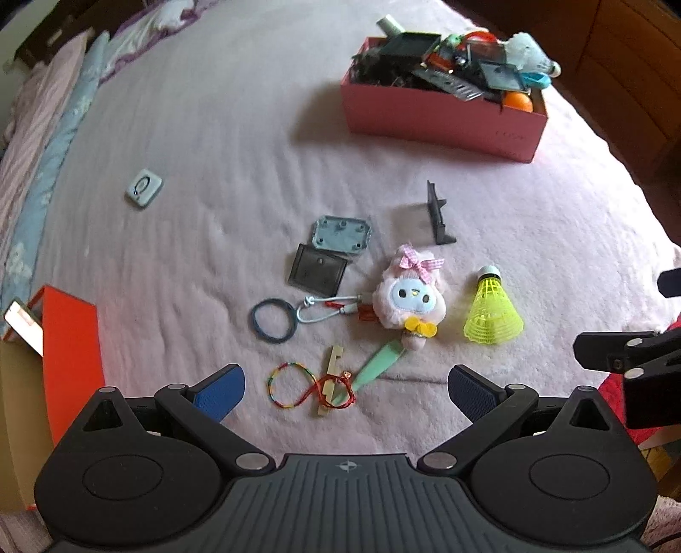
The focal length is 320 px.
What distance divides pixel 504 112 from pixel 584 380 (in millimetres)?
346

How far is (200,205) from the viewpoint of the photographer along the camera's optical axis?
0.45 m

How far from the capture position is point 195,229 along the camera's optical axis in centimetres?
43.7

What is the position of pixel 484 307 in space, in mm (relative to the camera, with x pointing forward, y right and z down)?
(312, 143, 18)

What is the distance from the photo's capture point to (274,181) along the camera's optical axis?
1.442 feet

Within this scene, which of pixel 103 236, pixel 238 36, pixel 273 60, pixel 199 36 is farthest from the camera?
pixel 199 36

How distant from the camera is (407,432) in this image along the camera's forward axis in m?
0.31

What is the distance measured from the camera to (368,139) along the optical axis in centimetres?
44.0

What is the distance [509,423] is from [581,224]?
0.41 meters

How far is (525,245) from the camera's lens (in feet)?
1.16

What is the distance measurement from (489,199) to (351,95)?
235 mm

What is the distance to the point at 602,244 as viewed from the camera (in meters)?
0.33

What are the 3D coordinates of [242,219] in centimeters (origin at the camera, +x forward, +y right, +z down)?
(42.6, -14.9, -10.1)

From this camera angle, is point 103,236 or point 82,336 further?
point 103,236

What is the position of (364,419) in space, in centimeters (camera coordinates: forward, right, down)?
(32.2, 1.8, 13.8)

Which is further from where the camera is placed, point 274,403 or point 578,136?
point 578,136

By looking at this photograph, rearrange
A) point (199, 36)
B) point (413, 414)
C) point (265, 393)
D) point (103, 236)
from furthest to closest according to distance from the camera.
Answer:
point (199, 36) → point (103, 236) → point (265, 393) → point (413, 414)

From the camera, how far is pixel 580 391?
0.08m

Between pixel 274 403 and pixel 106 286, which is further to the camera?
pixel 106 286

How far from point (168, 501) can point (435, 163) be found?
45.4cm

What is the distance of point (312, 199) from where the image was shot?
0.42 meters

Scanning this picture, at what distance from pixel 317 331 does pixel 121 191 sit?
0.53m

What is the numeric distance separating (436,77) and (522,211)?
209 mm
